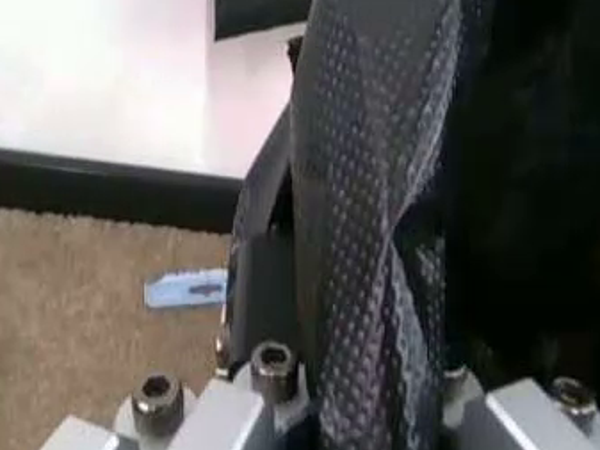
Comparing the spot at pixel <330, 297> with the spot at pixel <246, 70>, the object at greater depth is the spot at pixel <246, 70>.
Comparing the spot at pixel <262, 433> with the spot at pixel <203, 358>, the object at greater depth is the spot at pixel <203, 358>.
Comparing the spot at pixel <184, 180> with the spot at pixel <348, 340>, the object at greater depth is the spot at pixel <184, 180>.
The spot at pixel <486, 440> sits 8.4 cm from the camera.
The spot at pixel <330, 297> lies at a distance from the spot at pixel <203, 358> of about 41.8 cm.
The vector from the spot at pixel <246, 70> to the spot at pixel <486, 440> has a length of 39.2 cm.
